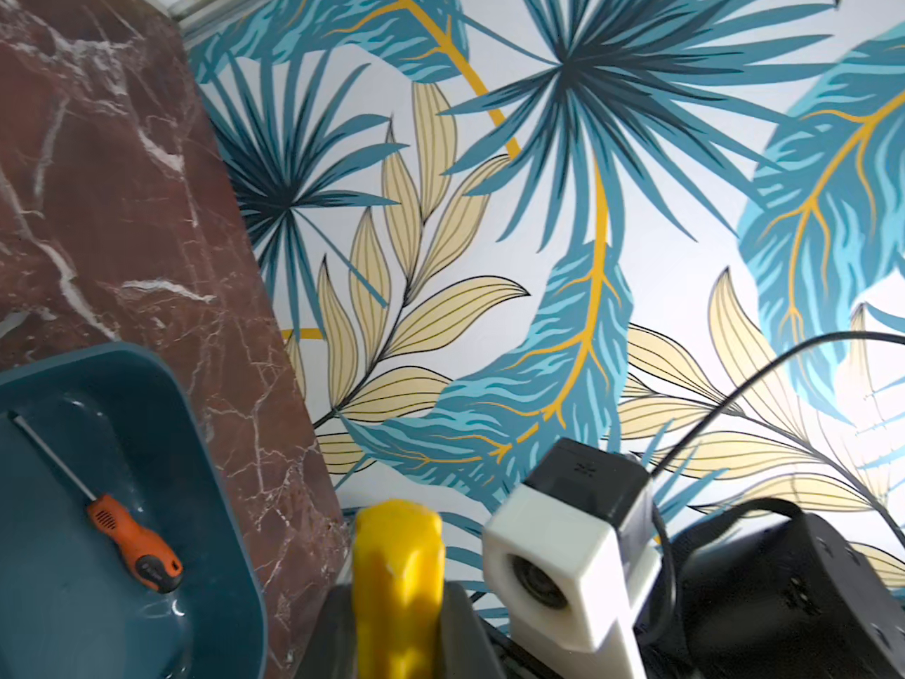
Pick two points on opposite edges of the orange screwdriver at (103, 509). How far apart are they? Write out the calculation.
Real span ≈ 15.3 cm
Opposite edges: (13, 412), (176, 588)
Span in pixels = √((176 − 13)² + (588 − 412)²) = 240 px
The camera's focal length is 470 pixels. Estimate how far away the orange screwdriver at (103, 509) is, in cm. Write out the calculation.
Depth = focal length × real span / span in pixels = 470 × 15.3 / 240 = 30.0 cm
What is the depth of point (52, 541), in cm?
28.4
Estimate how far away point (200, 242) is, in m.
0.53
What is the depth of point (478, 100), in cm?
61.9
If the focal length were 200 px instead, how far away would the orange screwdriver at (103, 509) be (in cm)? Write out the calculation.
Depth = focal length × real span / span in pixels = 200 × 15.3 / 240 = 12.8 cm
